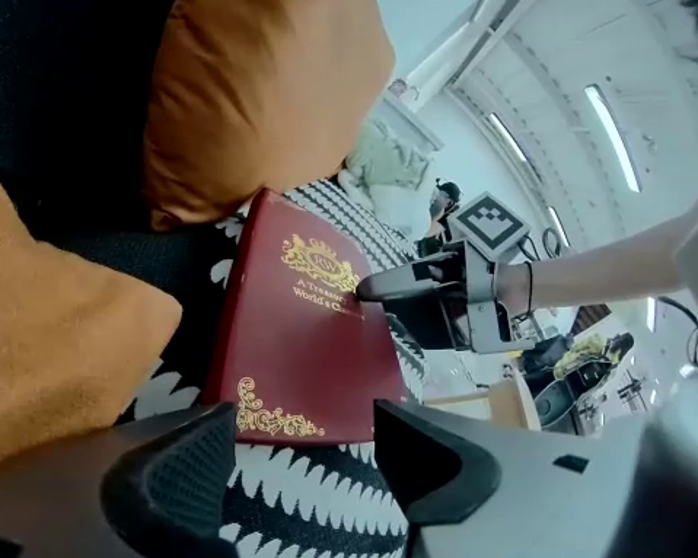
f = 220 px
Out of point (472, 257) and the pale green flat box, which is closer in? not in view
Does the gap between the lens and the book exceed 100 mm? yes
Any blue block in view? no
